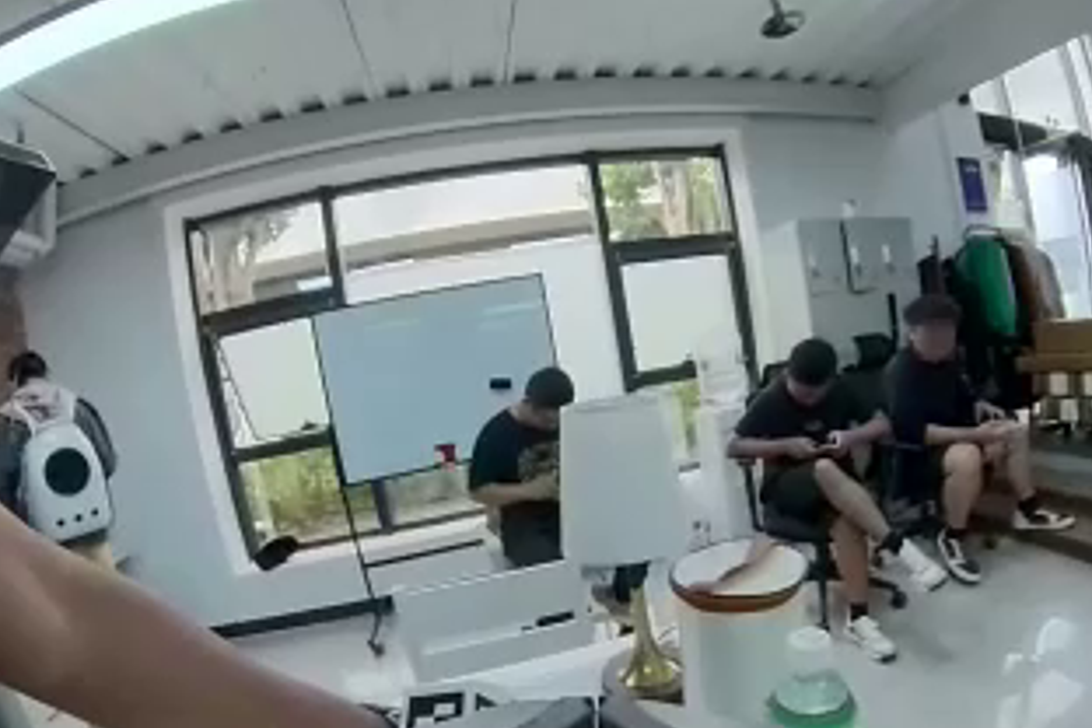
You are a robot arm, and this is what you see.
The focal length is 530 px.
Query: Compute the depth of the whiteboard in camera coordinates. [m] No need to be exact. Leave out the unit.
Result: 2.6
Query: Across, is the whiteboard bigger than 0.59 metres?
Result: Yes
